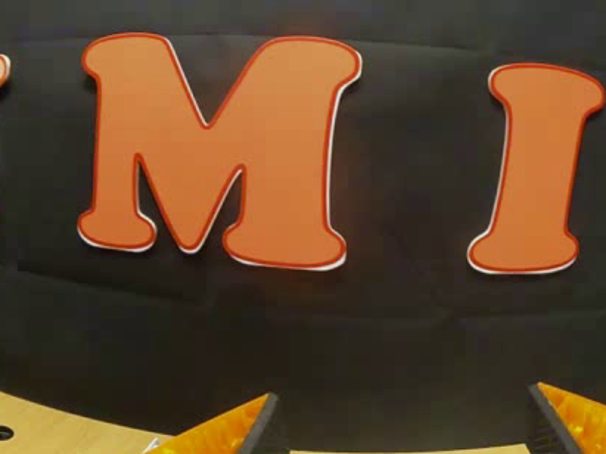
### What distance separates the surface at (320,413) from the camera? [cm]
about 68.4 cm

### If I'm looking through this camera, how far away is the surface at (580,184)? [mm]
about 548 mm

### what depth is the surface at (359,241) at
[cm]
about 59.5 cm

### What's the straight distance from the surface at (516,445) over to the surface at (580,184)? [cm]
about 50.2 cm

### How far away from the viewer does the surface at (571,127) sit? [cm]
about 52.8 cm

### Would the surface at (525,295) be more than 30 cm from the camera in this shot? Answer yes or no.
yes

